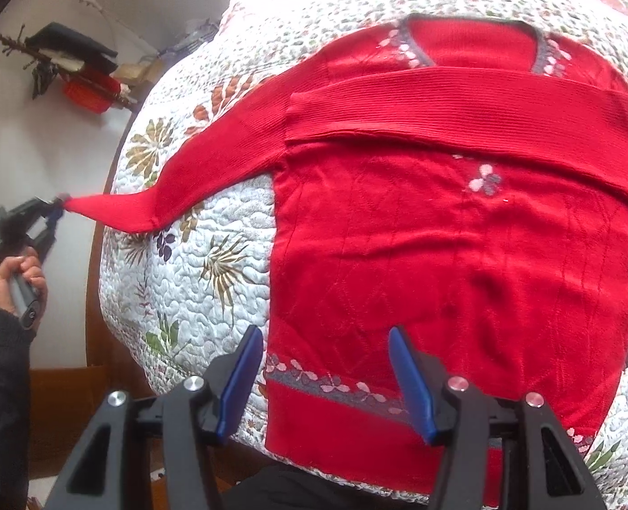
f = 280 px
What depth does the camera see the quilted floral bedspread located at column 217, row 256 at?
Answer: Maybe 344 mm.
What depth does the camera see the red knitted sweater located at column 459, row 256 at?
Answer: Maybe 212 mm.
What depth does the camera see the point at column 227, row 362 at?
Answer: Maybe 90 mm.
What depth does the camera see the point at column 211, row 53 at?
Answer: Maybe 432 mm.
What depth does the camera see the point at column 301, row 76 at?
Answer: Maybe 316 mm.
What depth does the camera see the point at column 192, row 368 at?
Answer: Maybe 369 mm.
